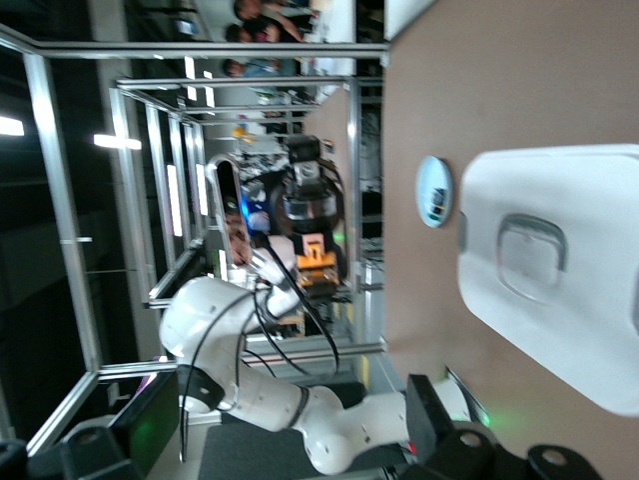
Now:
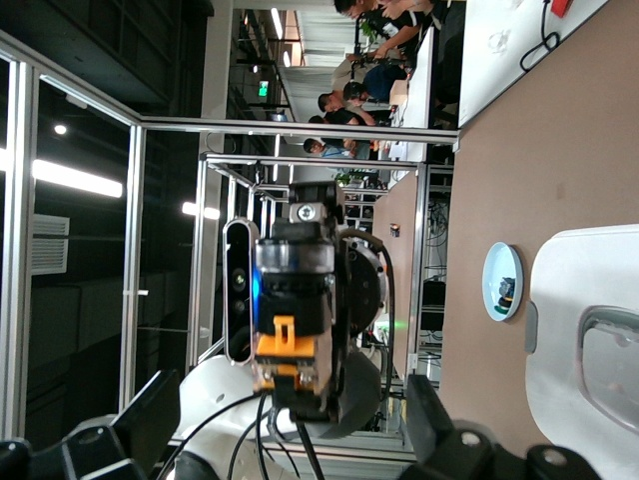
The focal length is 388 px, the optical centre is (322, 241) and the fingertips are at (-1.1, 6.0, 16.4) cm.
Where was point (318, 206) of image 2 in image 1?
[314, 164]
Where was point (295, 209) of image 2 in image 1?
[298, 167]
